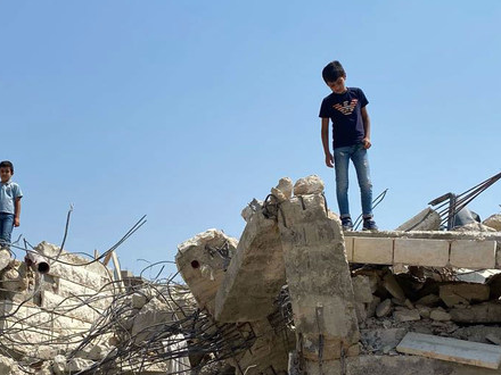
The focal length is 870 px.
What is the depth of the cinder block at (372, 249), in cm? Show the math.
Edges: (345, 248), (393, 249)
Real span ≈ 38.4 cm
Apparent span = √((393 − 345)² + (249 − 248)²) = 48 px
Distance = focal length × real span / apparent span = 870 × 38.4 / 48 = 696.0 cm
